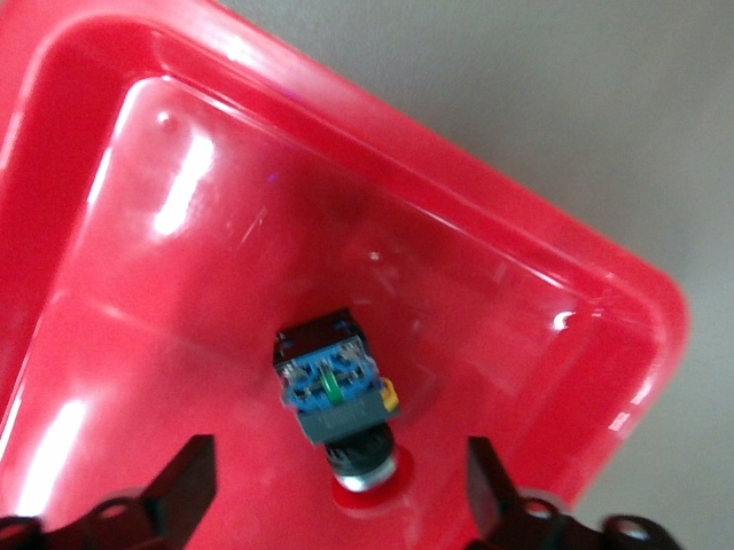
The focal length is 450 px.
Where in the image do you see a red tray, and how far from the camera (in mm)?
(103, 298), 165 mm
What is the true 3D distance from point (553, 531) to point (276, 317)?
121 mm
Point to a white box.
I can't tell, because I don't see any white box.
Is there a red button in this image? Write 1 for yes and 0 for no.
1
